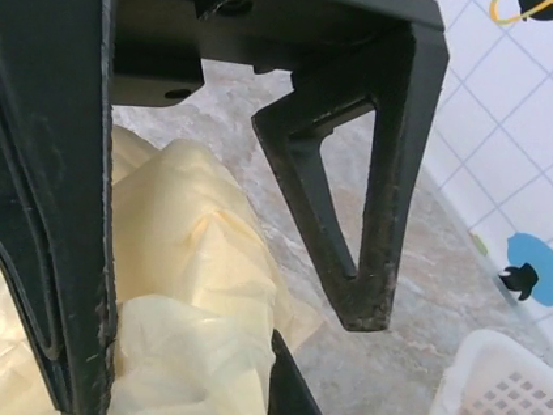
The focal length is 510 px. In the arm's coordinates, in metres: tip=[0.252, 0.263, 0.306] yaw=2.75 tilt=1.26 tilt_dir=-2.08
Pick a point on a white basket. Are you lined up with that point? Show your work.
White basket: pixel (497, 385)
Going straight down, the gripper lands: below the picture
Error right in the picture ≈ 0.289 m
Error up in the picture ≈ 0.119 m
Picture right, in the arm's axes = (cos(yaw), sin(yaw)) = (cos(2.75), sin(2.75)) = (-0.924, 0.382)
Picture up, in the arm's axes = (-sin(yaw), cos(yaw)) = (-0.382, -0.924)
Move = error right × picture right + error up × picture up = 0.289 × (-0.924, 0.382) + 0.119 × (-0.382, -0.924) = (-0.312, 0.000) m
Target = tip + move = (0.252, 0.263) + (-0.312, 0.000) = (-0.060, 0.263) m
Distance to move = √((-0.312)² + 0.000²) = 0.312 m
Lined up (within 0.02 m)? 0.312 ≥ 0.02, so no
